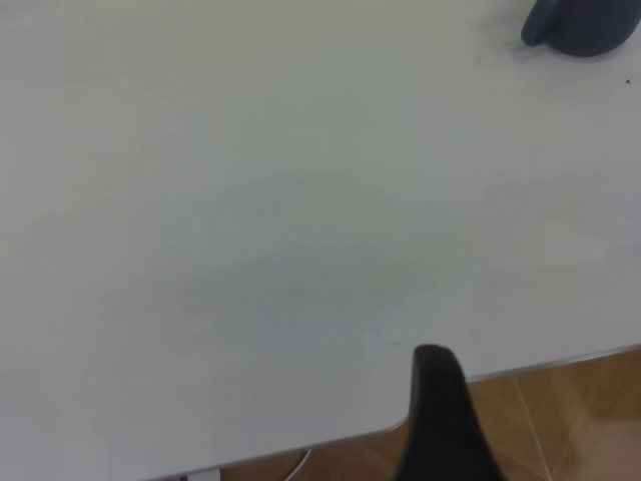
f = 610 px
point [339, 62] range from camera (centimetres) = 61.4
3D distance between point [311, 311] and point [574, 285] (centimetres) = 21.7
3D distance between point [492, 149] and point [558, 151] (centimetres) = 5.9
